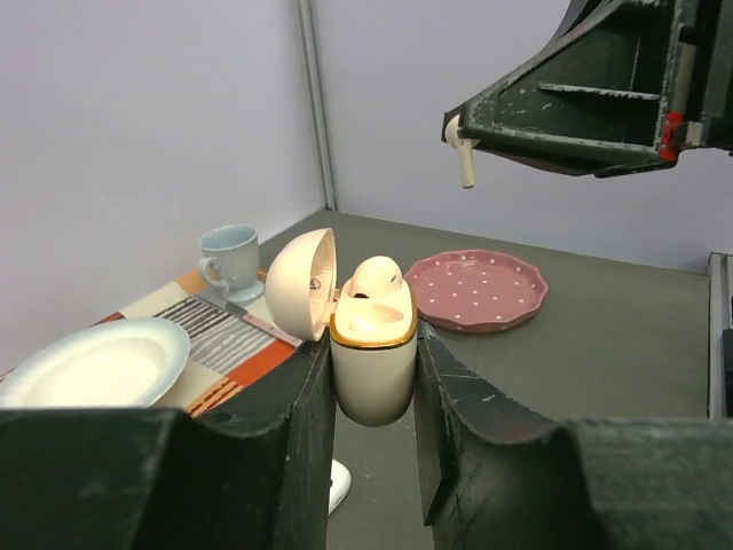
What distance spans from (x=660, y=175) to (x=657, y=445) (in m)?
0.759

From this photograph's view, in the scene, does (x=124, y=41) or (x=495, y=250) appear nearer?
(x=124, y=41)

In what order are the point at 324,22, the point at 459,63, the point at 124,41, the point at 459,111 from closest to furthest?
the point at 459,111, the point at 124,41, the point at 459,63, the point at 324,22

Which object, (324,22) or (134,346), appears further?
(324,22)

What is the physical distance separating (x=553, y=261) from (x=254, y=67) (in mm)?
612

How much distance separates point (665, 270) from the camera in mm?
650

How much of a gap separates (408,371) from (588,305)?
0.556 metres

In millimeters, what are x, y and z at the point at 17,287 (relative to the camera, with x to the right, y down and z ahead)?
(-445, 14, 555)

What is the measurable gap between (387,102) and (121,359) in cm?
62.4

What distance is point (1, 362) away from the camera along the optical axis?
556 millimetres

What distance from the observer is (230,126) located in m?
0.777

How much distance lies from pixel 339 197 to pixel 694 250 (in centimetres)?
68.1

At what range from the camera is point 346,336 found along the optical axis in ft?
0.358

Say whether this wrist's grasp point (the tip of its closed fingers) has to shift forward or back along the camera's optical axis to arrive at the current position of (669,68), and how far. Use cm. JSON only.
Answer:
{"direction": "forward", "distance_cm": 2.9}

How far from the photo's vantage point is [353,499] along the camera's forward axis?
382mm

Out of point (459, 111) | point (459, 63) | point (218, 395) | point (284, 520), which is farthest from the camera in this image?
point (459, 63)

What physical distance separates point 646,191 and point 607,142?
23.23 inches

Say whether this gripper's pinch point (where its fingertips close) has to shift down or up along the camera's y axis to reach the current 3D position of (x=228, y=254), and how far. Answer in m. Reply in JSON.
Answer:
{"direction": "up", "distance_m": 0.048}

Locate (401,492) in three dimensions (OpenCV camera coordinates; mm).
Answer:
(25, 187, 384)

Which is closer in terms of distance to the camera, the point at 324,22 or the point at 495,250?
the point at 495,250

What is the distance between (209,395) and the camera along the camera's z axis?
0.500m

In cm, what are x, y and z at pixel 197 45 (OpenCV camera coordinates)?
(-27.3, -36.0, 69.2)

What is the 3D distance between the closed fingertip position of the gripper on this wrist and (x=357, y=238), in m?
0.696

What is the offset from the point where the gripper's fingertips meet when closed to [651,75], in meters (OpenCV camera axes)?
(0.115, -0.103, 0.035)

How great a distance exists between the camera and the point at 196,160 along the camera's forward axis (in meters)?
0.734

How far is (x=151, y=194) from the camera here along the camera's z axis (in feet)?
2.230

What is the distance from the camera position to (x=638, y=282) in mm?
630
